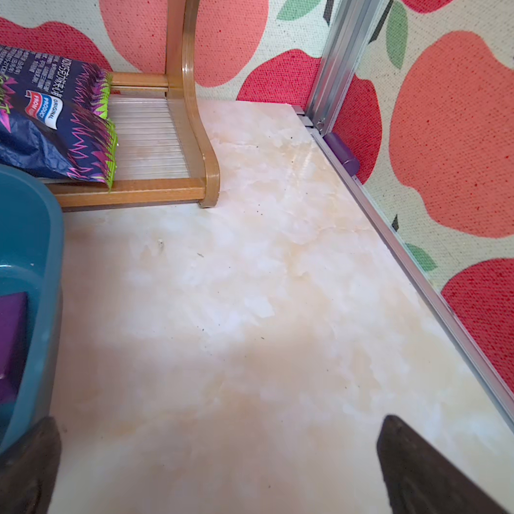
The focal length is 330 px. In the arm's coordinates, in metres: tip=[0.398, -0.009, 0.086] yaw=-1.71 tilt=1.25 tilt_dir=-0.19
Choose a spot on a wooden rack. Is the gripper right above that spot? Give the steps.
Wooden rack: at (195, 187)
Spot straight below the gripper: (192, 492)
Error right in the image ≈ -0.012 m
Error up in the image ≈ 0.170 m
Image right, in the arm's axes = (cos(yaw), sin(yaw)) = (cos(-1.71), sin(-1.71)) = (-0.139, -0.990)
Image up, in the arm's axes = (-sin(yaw), cos(yaw)) = (0.990, -0.139)
Move = error right × image right + error up × image up = -0.012 × (-0.139, -0.990) + 0.170 × (0.990, -0.139) = (0.170, -0.012) m
Goal = tip + move = (0.398, -0.009) + (0.170, -0.012) = (0.568, -0.021) m
Distance to move = √(0.170² + (-0.012)²) = 0.170 m
Lined up (within 0.02 m)? 0.170 ≥ 0.02, so no
